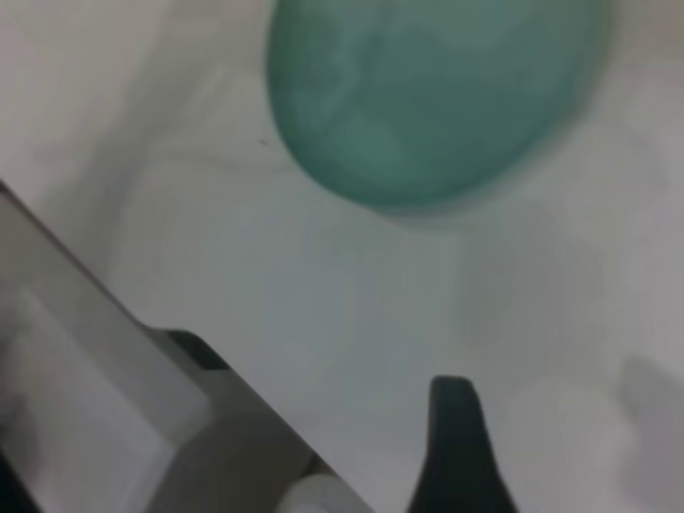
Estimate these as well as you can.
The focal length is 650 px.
pixel of the plate:
(433,96)
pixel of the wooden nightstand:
No wooden nightstand in this image.
